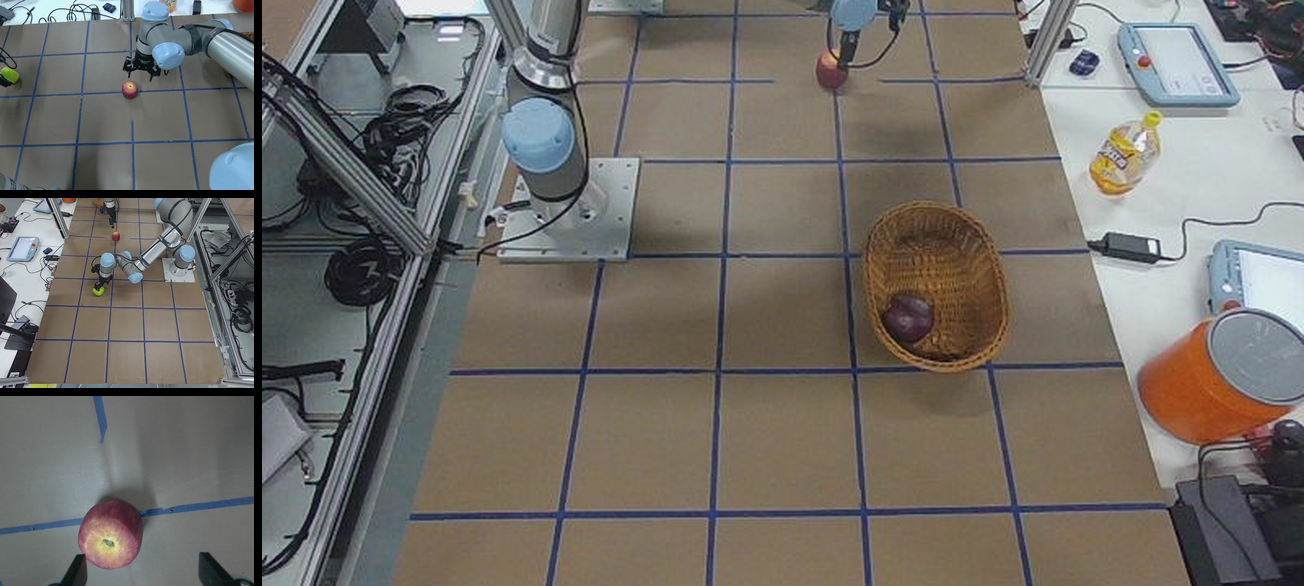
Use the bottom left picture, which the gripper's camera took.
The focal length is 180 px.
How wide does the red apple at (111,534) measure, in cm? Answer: 6.8 cm
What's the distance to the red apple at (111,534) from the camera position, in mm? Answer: 189 mm
